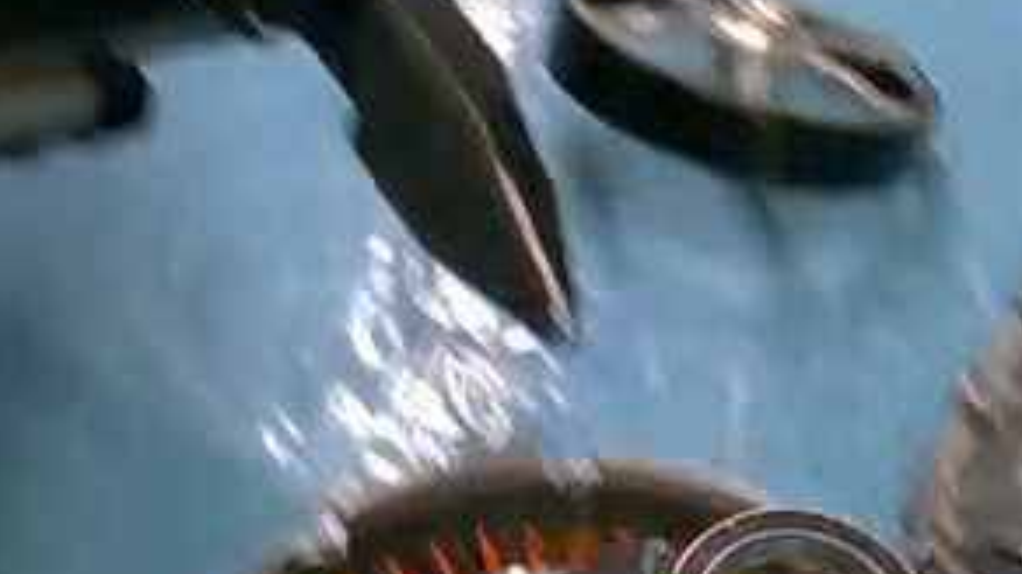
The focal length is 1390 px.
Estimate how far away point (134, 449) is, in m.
0.255
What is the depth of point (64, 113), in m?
0.188
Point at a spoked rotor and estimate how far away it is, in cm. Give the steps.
Position in the image: (747, 71)
Endpoints: (559, 6), (919, 153)
Size in the image = √((919 − 559)² + (153 − 6)²) = 389 px
Actual size ≈ 8.3 cm
Depth = focal length × actual size ÷ size in the image = 1390 × 8.3 ÷ 389 = 29.7 cm
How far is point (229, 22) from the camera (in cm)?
19.7
